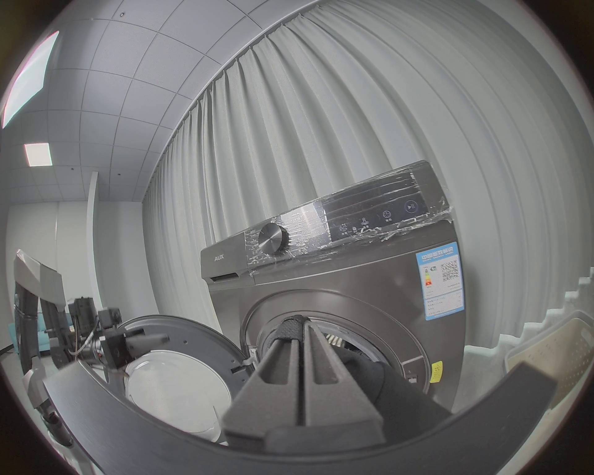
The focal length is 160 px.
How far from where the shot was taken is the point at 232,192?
1.120 meters

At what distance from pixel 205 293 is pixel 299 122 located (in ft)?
5.288

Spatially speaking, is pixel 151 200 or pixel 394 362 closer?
pixel 394 362

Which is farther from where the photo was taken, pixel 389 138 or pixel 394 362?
pixel 389 138

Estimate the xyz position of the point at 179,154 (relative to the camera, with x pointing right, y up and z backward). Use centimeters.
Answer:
(-161.4, 111.6, -172.9)

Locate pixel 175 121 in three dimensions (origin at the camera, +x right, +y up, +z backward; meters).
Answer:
(-1.828, 1.720, -1.710)

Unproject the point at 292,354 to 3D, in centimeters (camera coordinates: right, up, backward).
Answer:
(-0.3, -5.4, -6.3)

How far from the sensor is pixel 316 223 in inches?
10.66

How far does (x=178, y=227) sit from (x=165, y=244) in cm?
72.2

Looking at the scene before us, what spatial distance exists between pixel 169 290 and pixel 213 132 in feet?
7.761

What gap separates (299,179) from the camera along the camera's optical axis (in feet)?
2.828

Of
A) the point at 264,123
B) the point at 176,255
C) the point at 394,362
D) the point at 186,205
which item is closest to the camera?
the point at 394,362

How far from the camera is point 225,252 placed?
0.385m

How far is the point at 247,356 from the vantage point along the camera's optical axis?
0.388m

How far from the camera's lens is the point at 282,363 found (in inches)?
2.29

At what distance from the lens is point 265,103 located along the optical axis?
92.9cm

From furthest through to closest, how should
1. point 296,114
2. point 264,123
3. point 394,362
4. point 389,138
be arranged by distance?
point 264,123 → point 296,114 → point 389,138 → point 394,362

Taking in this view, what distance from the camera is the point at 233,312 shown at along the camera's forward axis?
0.393 meters

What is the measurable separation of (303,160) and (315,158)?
0.106 metres

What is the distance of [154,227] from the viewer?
2397mm

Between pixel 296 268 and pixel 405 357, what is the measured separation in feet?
0.869

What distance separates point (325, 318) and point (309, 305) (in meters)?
0.040

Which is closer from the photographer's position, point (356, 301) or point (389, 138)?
point (356, 301)
